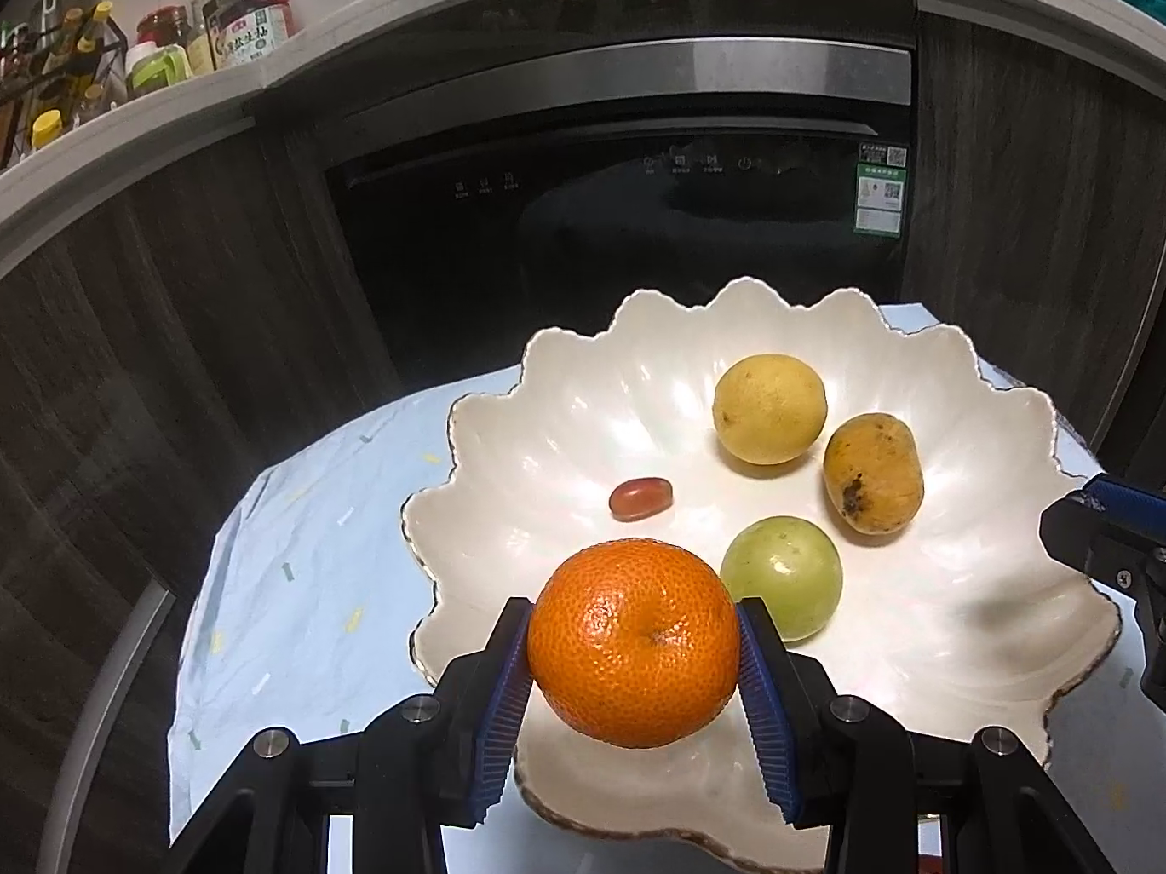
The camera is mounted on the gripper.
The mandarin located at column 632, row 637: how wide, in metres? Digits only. 0.043
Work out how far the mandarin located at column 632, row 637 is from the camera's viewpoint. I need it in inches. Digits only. 3.8
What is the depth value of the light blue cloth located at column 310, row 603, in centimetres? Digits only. 23.5
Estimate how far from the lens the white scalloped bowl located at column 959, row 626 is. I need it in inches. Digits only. 7.2
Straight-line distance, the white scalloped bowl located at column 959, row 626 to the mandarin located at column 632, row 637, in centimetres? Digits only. 16.4
